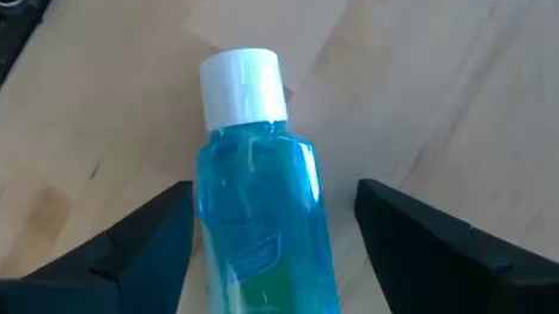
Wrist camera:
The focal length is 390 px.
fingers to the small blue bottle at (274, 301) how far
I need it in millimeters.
35 mm

